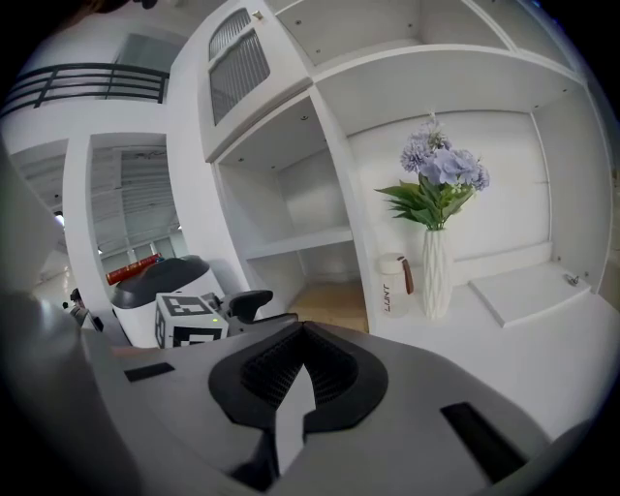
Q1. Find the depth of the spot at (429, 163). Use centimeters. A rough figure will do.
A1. It's about 16 cm away.

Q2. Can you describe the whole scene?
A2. A grey and black gripper fills the foreground of a fisheye view of a bright indoor space. Behind it is a white cabinet with open shelves, holding a white vase of purple flowers, a bottle with a brown strap and a flat white object. To the left are a white block with black square markers, openings in a white wall and a dark railing above.

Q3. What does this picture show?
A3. It shows a wide-angle view past a gripper toward a white shelving unit with a vase of purple flowers on it.

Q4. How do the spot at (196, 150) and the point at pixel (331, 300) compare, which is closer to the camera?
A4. The point at pixel (331, 300) is in front.

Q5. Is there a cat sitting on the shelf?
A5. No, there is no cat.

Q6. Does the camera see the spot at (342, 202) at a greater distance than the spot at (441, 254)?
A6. Yes.

